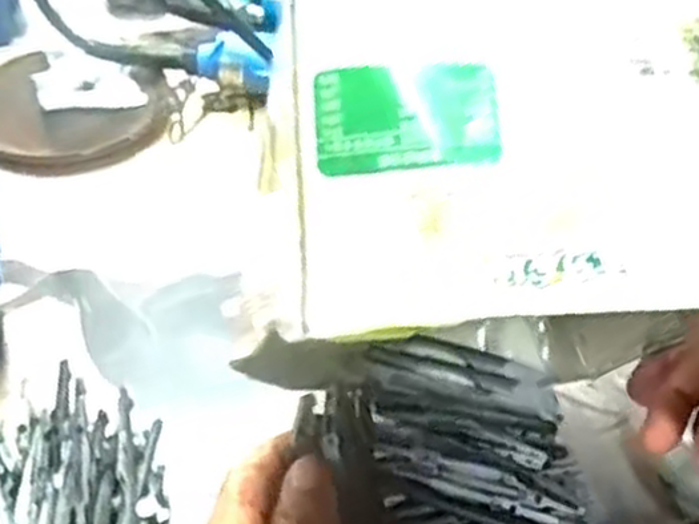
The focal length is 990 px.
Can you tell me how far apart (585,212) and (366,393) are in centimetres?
17.8

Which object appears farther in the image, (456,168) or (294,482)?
(294,482)

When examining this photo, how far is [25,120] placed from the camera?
0.622 m

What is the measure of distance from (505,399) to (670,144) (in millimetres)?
174

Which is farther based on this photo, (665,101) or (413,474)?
(413,474)

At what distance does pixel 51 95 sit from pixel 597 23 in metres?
0.455

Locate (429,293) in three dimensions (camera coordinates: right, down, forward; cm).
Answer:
(1.9, 0.7, 23.3)

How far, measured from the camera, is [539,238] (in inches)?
9.13

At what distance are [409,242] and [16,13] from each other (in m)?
0.538

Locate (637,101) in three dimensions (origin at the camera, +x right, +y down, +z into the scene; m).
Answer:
(0.074, -0.041, 0.249)

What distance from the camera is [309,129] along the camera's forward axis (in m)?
0.247

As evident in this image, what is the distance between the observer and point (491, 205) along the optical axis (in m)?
0.234

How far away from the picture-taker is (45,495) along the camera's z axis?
37.5 cm

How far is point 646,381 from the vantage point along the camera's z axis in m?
0.334

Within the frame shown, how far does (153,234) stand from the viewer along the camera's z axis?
1.809 ft

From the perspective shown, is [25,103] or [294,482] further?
[25,103]

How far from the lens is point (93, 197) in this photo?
22.40 inches

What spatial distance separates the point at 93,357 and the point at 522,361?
209 millimetres

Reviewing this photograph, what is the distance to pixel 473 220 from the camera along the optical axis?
0.766 feet

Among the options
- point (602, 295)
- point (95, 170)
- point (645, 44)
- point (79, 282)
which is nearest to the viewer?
point (602, 295)

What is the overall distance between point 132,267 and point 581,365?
252 millimetres

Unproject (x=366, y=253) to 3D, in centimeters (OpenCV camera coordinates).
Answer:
(0.4, -0.2, 23.9)

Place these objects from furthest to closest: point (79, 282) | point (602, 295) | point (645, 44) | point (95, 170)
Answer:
point (95, 170)
point (79, 282)
point (645, 44)
point (602, 295)
